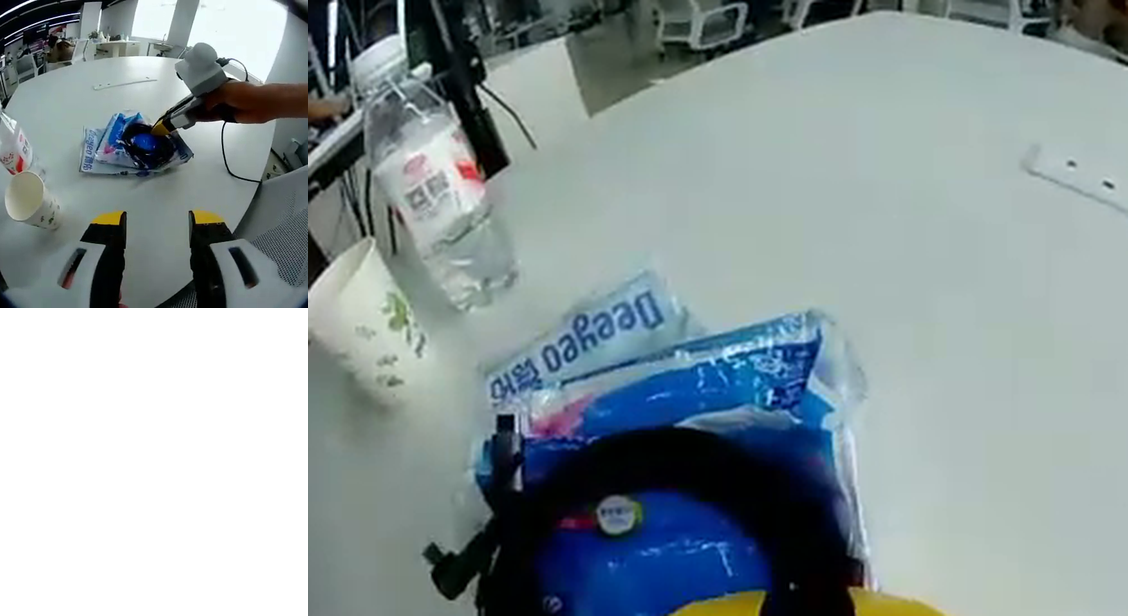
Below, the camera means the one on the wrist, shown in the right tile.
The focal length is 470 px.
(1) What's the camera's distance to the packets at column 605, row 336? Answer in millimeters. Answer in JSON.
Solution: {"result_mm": 192}
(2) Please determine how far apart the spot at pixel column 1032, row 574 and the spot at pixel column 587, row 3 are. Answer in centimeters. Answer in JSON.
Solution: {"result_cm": 546.2}
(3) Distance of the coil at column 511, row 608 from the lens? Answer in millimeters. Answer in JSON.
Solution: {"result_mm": 109}
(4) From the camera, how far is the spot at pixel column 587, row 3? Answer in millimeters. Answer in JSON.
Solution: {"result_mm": 4127}
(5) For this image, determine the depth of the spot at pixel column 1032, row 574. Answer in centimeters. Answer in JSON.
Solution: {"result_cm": 10.2}
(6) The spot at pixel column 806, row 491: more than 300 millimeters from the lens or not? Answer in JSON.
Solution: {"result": false}
